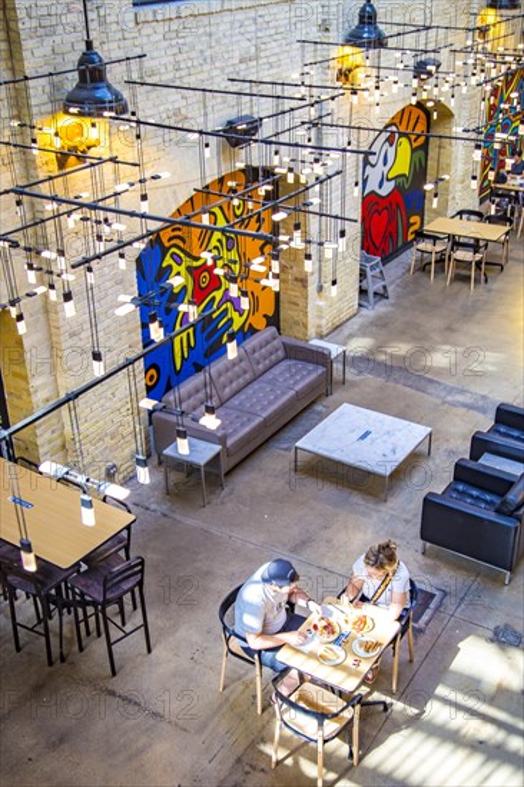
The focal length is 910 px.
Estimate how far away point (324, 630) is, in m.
6.559
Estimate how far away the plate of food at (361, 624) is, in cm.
665.2
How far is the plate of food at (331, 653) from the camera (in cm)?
636.7
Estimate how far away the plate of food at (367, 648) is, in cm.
644.1
